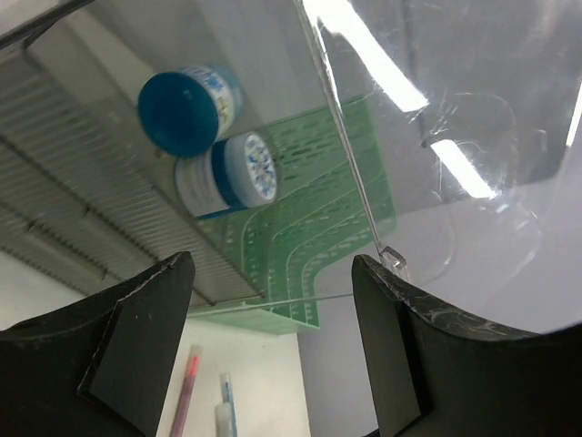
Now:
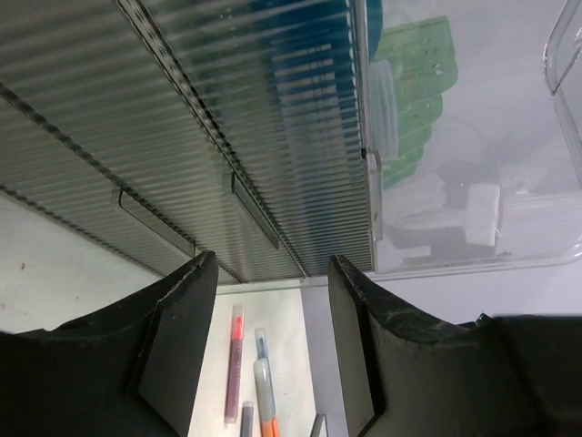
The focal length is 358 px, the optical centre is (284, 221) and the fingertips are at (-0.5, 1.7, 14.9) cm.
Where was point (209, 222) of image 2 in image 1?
[114, 256]
